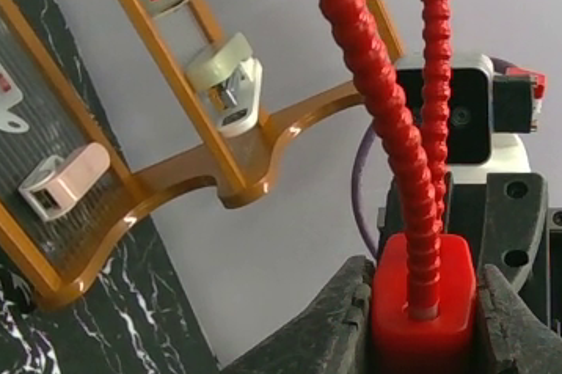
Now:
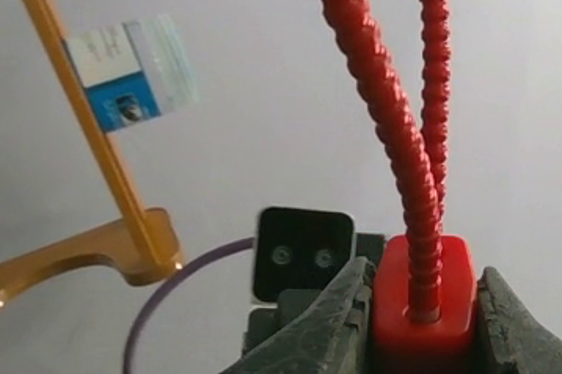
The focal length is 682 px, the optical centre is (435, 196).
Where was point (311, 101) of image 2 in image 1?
out of view
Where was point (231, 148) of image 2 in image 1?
[484, 4]
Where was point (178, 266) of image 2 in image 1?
hidden
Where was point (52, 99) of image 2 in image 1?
out of view
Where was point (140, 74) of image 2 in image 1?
out of view
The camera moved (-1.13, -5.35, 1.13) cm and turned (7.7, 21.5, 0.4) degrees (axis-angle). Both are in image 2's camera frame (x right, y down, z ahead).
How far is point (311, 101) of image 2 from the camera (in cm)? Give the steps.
Match in image 1: out of view, so can't triangulate
Depth ≈ 68.6 cm
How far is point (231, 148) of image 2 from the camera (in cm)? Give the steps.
Match in image 1: (484, 4)
Lens distortion: small
With the camera's turn undone = (484, 4) rotated by (-7.7, -21.5, -0.4) degrees = (222, 95)
Disparity in y = 95 - 148 = -53 px
Pixels from centre = 95 - 196 = -101 px
Depth = (focal length * move down - pixels from centre * move ahead) / disparity = (682 * (-5.35) - (-101) * 1.13) / (-53) = (-3648.7 - (-114.13)) / (-53) = -3534.57 / (-53) = 66.7 cm
